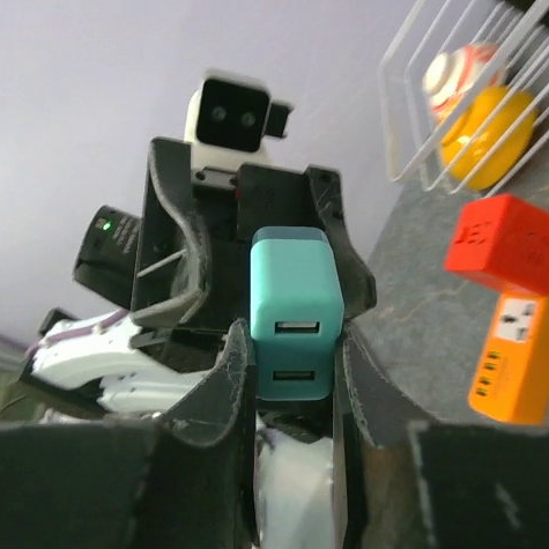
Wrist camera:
Looking at the teal charger, how wide is it?
Options: 1.2 centimeters | 5.3 centimeters | 10.8 centimeters | 2.6 centimeters

2.6 centimeters

Which has the larger depth value, the yellow bowl or the teal charger?
Options: the teal charger | the yellow bowl

the yellow bowl

longest dimension the teal charger
Options: 5.6 centimeters | 2.5 centimeters

5.6 centimeters

The orange power strip at (514, 378) — depth?
Options: 73.6 centimeters | 33.5 centimeters | 15.3 centimeters

33.5 centimeters

